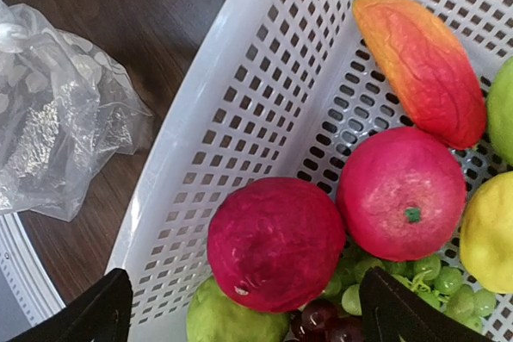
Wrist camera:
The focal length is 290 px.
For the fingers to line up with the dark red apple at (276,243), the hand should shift 0.5 inches right.
